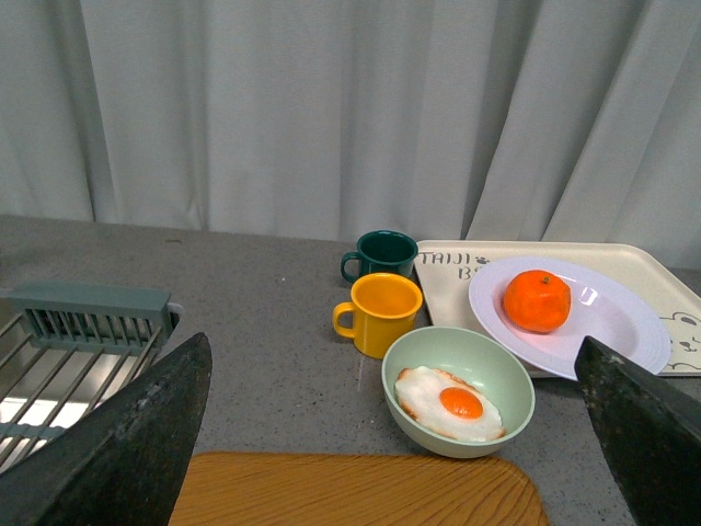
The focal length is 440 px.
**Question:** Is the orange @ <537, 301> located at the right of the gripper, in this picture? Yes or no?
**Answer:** yes

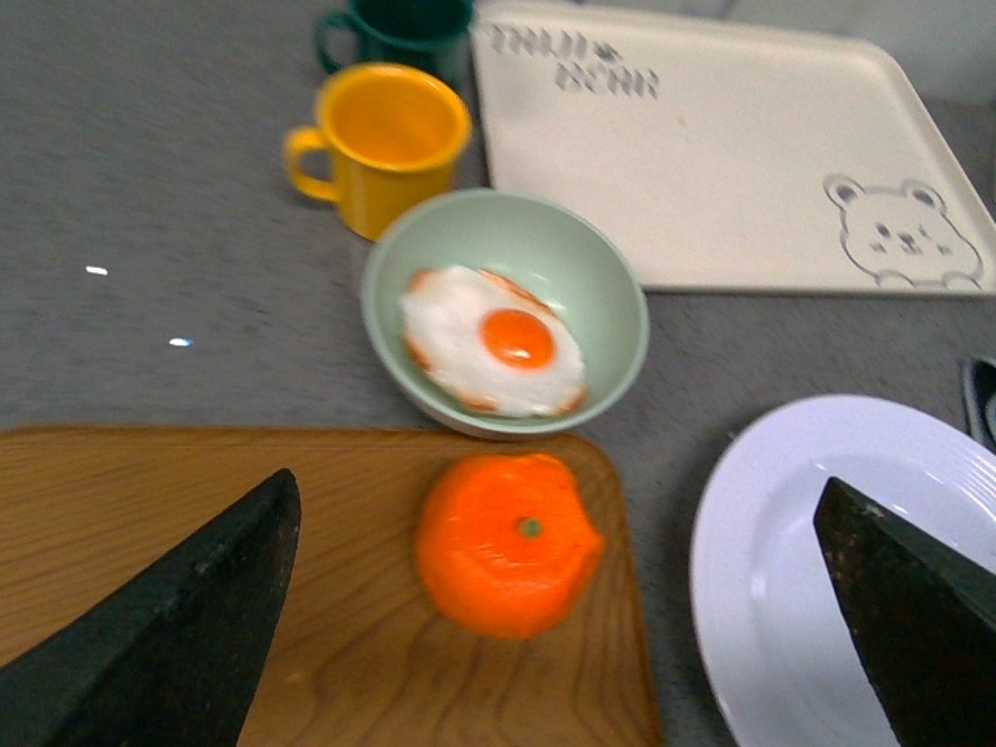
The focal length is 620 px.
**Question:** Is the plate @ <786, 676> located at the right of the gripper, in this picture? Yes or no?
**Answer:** yes

